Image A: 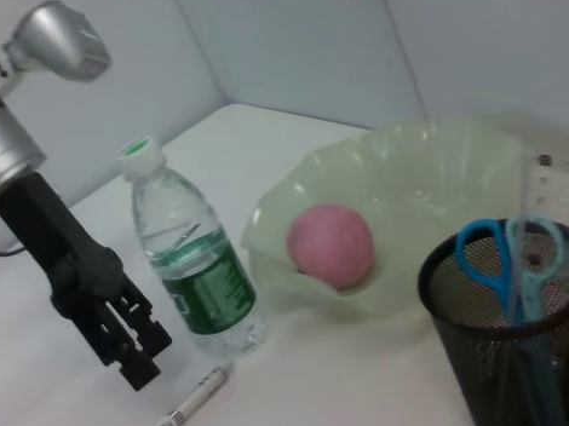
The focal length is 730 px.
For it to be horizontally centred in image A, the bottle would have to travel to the right.
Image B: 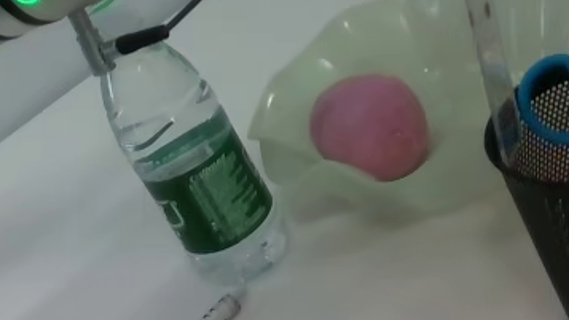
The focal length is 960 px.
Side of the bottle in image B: left.
